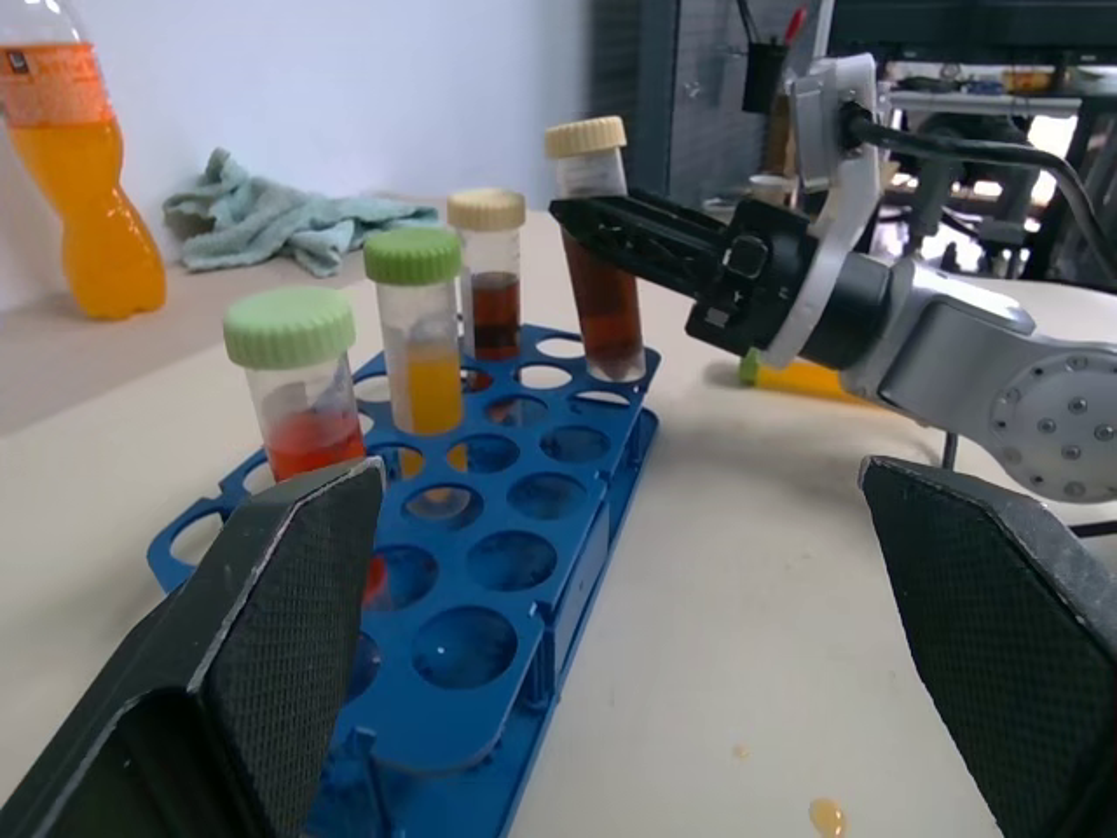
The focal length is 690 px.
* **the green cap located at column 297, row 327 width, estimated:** 3cm
